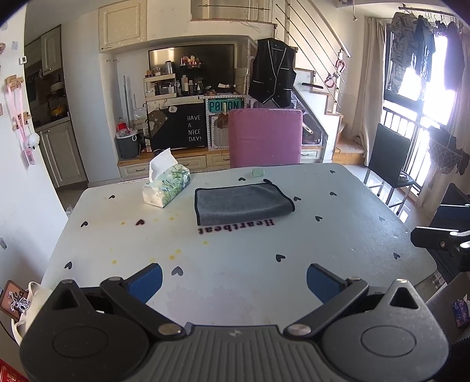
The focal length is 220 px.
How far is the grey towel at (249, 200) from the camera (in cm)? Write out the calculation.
Real size ≈ 30.2 cm
Edges: (195, 208), (287, 196)
Size in the image = √((287 - 195)² + (208 - 196)²) = 93 px
Depth = focal length · real size / size in the image = 220 · 30.2 / 93 = 71.4 cm
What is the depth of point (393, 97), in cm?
202.7
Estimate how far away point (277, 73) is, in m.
1.80
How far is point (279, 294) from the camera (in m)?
0.46
